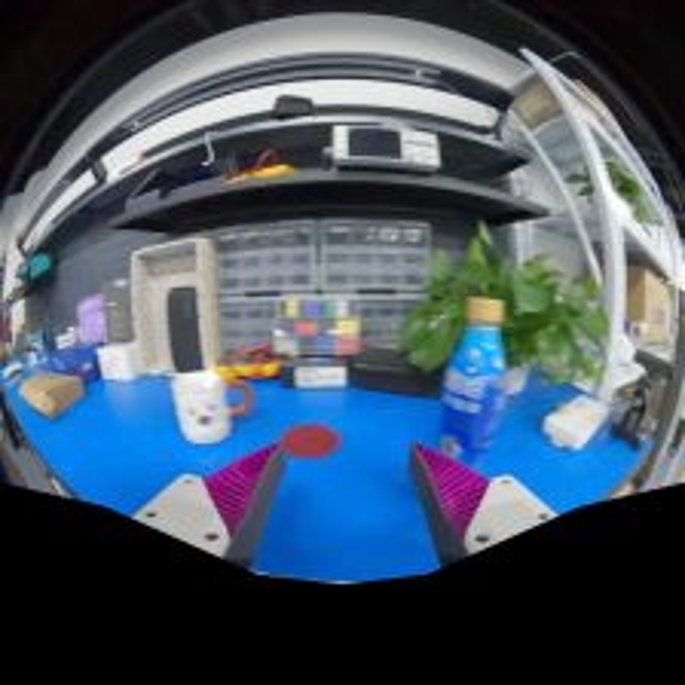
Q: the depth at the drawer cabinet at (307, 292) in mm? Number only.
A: 650
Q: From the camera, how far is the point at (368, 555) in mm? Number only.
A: 183
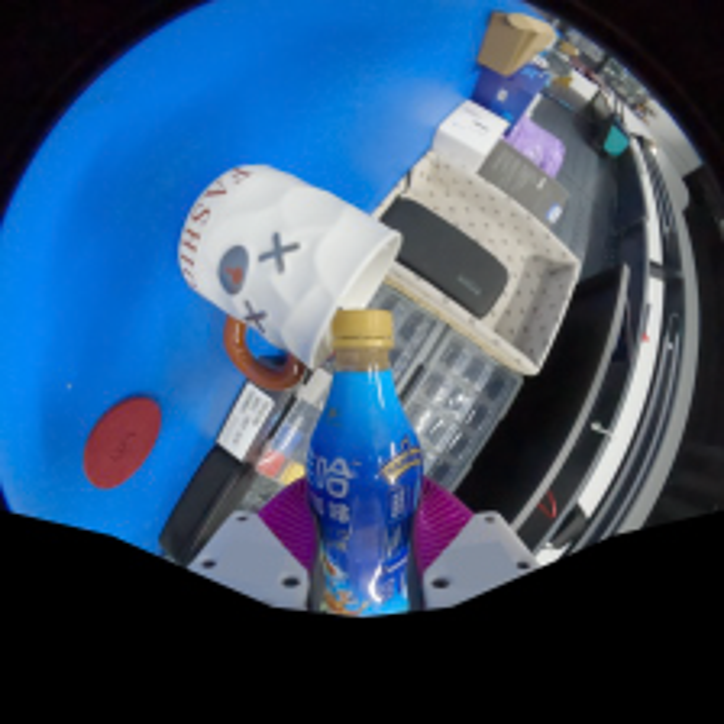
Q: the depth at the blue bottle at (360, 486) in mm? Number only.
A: 97
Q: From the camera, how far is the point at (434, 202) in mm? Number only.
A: 462
